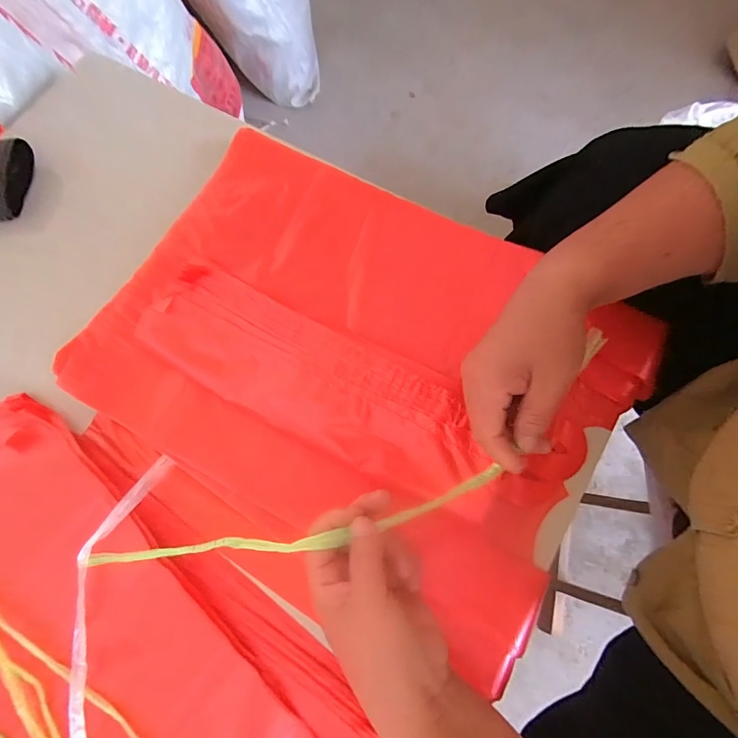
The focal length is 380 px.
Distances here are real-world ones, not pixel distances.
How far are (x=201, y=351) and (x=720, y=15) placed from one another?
4.987ft

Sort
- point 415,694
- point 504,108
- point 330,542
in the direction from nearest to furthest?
point 415,694 < point 330,542 < point 504,108

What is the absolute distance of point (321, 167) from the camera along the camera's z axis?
447 millimetres

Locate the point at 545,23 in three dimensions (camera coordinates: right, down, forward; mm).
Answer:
(481, -952, 1132)

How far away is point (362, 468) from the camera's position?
33.7 centimetres

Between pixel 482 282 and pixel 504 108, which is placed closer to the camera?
pixel 482 282

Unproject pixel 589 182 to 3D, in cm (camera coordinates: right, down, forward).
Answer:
(24.0, -20.4, 44.7)

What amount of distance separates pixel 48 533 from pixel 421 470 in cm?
32.4

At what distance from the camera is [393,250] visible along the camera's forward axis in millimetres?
434

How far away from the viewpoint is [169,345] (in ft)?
1.141

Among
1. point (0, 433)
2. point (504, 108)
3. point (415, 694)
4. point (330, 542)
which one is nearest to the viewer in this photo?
point (415, 694)

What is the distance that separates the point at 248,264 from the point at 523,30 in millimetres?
1190

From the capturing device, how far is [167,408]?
35.4 cm

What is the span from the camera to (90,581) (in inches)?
11.77

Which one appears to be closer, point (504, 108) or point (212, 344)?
point (212, 344)

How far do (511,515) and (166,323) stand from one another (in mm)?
362

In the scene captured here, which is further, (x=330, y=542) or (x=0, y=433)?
(x=0, y=433)

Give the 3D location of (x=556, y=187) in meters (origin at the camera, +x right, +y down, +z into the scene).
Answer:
(0.212, -0.206, 0.461)

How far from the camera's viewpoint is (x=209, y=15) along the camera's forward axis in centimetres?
82.9

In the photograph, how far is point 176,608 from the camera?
29.9 centimetres

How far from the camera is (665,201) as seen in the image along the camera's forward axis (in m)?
0.287

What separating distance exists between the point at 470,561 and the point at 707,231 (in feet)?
1.015

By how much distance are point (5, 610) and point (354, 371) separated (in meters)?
0.348
